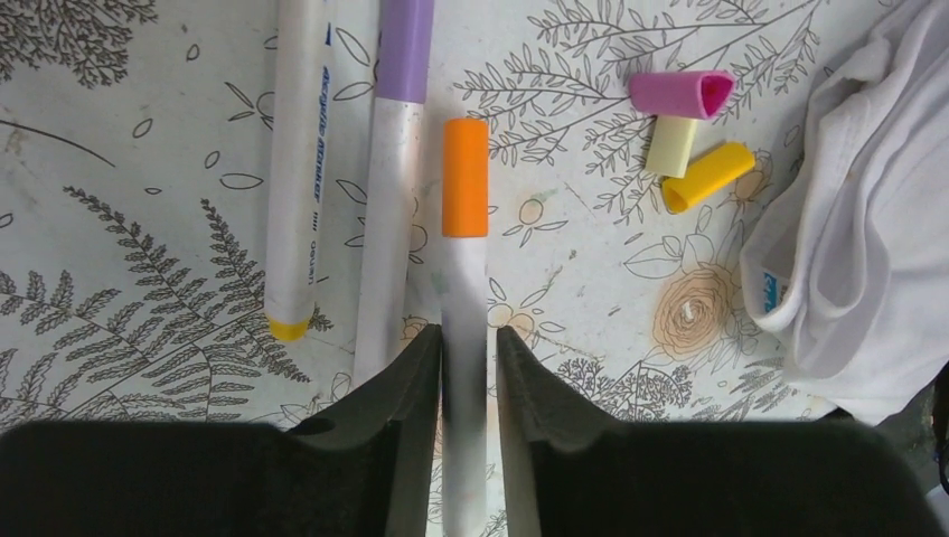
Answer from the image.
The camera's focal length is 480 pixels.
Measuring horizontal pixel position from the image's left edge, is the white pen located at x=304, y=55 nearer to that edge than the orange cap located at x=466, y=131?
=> Yes
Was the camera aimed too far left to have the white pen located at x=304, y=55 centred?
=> No
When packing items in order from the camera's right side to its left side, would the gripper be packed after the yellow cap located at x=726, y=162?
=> Yes
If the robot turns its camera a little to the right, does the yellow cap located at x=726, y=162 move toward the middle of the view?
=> Yes
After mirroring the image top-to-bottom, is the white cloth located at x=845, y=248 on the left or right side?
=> Right
